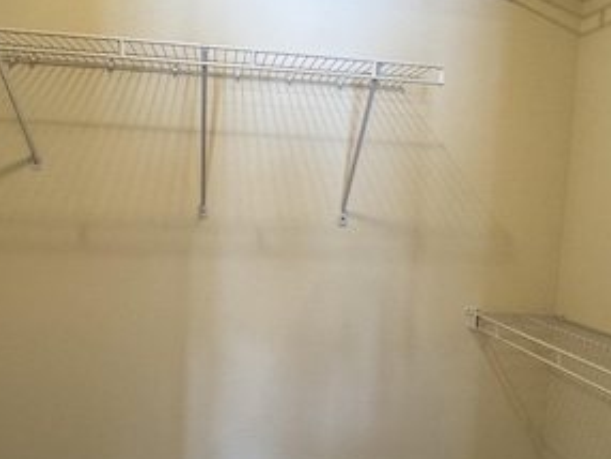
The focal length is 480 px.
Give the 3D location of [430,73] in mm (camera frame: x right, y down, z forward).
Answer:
(419, -515, 1617)

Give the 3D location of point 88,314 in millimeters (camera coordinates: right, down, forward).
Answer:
(-690, 278, 1512)

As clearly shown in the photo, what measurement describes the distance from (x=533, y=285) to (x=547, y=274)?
7cm

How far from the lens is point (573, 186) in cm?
169

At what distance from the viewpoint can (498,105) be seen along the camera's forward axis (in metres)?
1.68

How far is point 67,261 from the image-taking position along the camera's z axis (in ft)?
4.92

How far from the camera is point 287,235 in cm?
159

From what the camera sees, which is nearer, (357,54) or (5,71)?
(5,71)

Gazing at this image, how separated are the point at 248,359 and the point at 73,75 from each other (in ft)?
3.44

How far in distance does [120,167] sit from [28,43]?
17.5 inches

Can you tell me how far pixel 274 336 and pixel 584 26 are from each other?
4.98ft

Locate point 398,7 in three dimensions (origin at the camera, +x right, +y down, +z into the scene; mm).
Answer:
(310, -731, 1616)

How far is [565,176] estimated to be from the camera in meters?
1.72

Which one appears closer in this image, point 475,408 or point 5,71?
point 5,71

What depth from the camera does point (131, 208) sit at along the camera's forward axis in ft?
4.98

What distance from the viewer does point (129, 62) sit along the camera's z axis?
4.88 feet

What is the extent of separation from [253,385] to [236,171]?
2.35ft

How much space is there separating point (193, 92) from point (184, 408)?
103 centimetres

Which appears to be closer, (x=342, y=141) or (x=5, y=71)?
(x=5, y=71)

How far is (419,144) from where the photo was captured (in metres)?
1.65

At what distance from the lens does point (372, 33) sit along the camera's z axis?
1.60m
